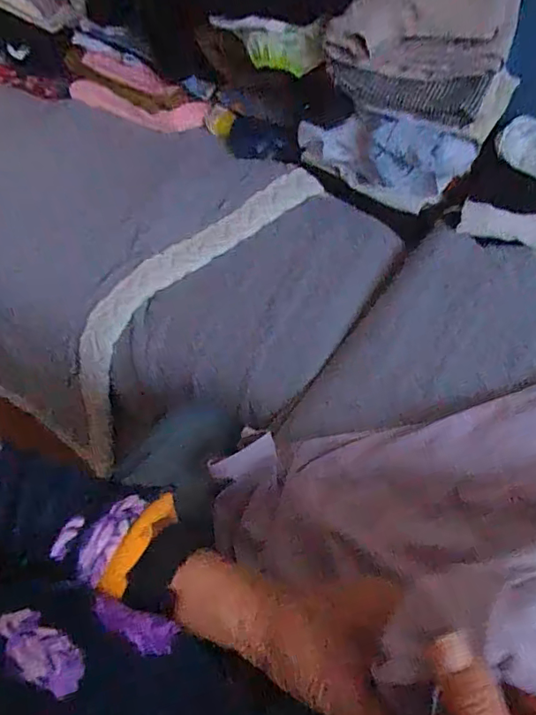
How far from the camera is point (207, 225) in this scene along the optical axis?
2.497 feet

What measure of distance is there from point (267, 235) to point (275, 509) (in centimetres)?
42.1

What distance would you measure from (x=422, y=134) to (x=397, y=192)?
78mm

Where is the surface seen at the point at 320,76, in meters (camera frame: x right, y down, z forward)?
(0.076, -0.369, 0.756)

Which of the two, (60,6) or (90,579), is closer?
(90,579)

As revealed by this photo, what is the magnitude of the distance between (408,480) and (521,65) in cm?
54.4

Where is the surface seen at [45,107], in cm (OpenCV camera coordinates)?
(-41.8, -46.3, 113.4)

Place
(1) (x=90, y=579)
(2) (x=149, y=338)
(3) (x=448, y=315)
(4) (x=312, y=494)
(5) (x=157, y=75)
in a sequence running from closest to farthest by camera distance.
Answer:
1. (1) (x=90, y=579)
2. (4) (x=312, y=494)
3. (3) (x=448, y=315)
4. (2) (x=149, y=338)
5. (5) (x=157, y=75)

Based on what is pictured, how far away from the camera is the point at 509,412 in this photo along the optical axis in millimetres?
480

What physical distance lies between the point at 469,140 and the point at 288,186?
26.1 cm

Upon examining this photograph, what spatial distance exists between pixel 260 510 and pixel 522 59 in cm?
63.0

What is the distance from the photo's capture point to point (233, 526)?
435 millimetres

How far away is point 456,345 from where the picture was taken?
0.566 meters

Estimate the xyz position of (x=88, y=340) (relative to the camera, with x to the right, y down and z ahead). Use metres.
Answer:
(-0.221, -0.014, 0.681)

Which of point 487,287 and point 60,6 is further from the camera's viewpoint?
point 60,6

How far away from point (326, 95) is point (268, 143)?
0.139m

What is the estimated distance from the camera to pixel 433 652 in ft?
0.624

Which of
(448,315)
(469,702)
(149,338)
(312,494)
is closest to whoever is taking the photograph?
(469,702)

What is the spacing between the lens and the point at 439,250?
2.243ft

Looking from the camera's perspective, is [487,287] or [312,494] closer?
[312,494]

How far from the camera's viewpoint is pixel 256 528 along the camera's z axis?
432 millimetres

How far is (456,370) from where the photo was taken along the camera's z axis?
544 millimetres

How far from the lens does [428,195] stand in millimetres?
714
